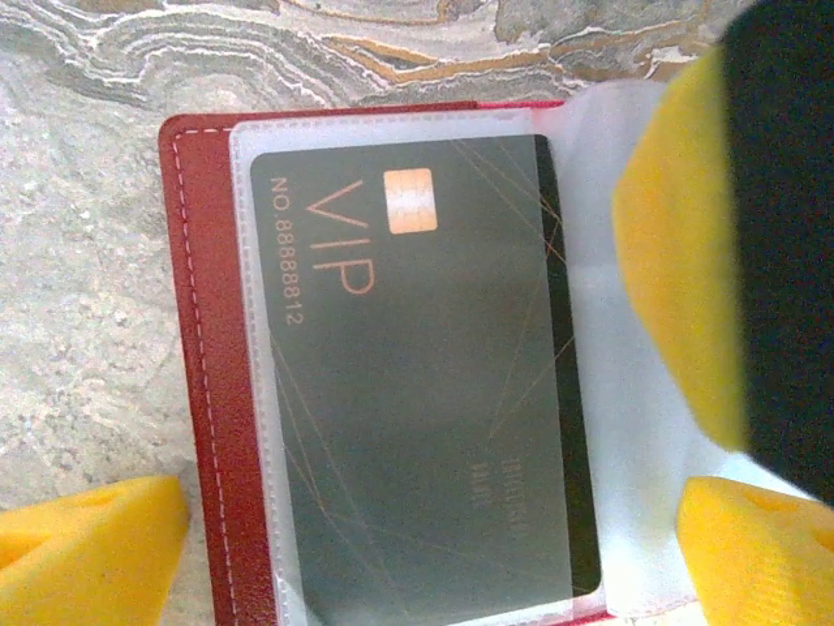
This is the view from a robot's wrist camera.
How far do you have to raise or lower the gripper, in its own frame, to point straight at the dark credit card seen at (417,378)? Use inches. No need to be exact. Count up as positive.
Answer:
1
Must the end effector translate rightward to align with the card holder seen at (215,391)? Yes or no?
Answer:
no
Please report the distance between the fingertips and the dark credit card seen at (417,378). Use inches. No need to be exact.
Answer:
1
